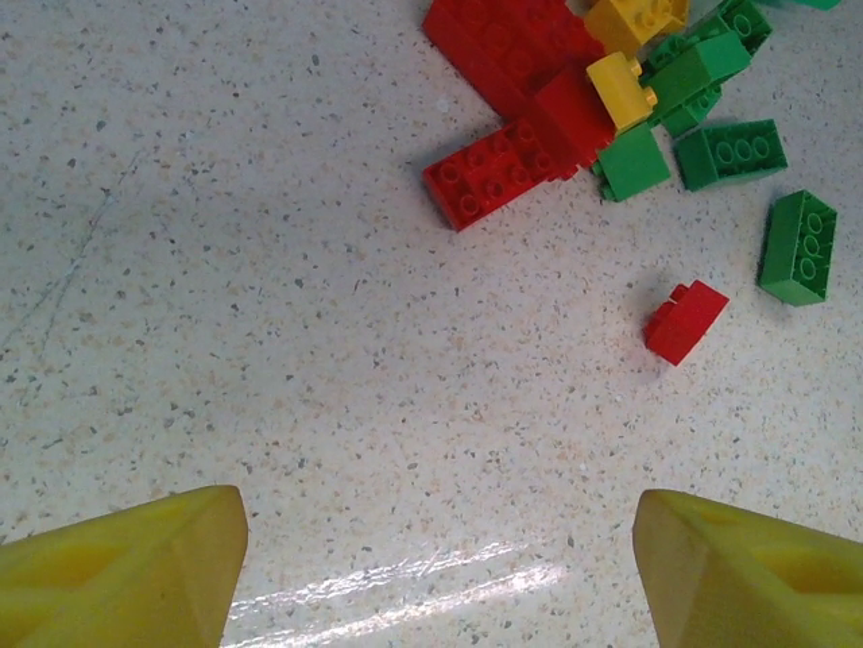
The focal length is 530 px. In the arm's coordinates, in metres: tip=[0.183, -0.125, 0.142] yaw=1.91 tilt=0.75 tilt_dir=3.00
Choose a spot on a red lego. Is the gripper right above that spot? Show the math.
Red lego: at (684, 317)
Going straight down, the gripper lands at: (311, 459)
Error right in the picture ≈ 0.174 m
Error up in the picture ≈ 0.065 m
Picture right, in the arm's axes = (cos(yaw), sin(yaw)) = (cos(1.91), sin(1.91)) = (-0.333, 0.943)
Picture up, in the arm's axes = (-sin(yaw), cos(yaw)) = (-0.943, -0.333)
Move = error right * picture right + error up * picture up = 0.174 * (-0.333, 0.943) + 0.065 * (-0.943, -0.333) = (-0.119, 0.142) m
Target = tip + move = (0.183, -0.125) + (-0.119, 0.142) = (0.064, 0.017) m
Distance to move = sqrt((-0.119)^2 + 0.142^2) = 0.185 m
Lined up (within 0.02 m)? 0.185 >= 0.02, so no
